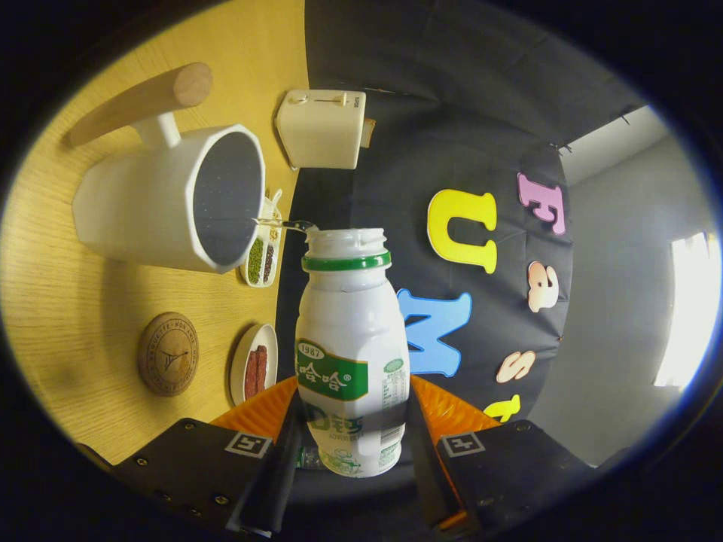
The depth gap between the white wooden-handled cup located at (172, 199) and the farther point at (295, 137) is 30.4 centimeters.
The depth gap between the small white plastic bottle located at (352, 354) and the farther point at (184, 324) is 9.5 centimeters.
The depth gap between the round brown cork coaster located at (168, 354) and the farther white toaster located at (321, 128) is 19.7 centimeters.
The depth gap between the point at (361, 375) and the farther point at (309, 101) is 22.8 centimeters.
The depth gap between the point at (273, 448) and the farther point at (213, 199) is 5.3 centimeters.
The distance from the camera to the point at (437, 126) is 66.0 centimeters.
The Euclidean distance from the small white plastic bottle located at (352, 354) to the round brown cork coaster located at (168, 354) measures 17.7 centimeters.
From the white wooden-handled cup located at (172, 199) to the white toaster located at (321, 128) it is 37.5 centimeters.
